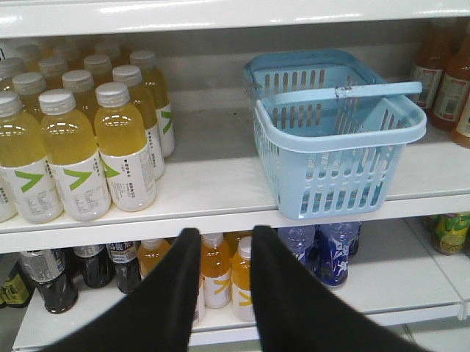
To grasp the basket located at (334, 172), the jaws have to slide right.
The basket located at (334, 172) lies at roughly eighteen inches from the camera.
